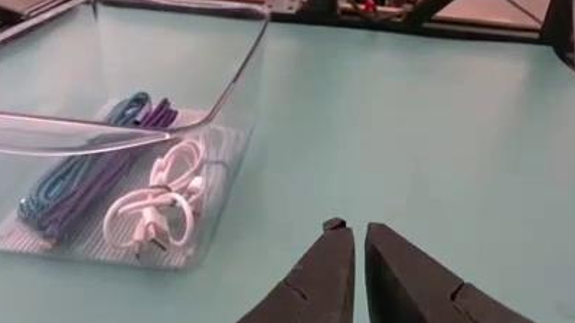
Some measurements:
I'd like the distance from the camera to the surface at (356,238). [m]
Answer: about 0.317 m
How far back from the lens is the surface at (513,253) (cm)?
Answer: about 31.5 cm
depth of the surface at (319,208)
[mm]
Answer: about 344 mm
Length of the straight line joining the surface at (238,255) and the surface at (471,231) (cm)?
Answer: about 16.8 cm
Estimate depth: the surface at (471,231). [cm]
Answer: about 33.2 cm
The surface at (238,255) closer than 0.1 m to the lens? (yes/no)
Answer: no
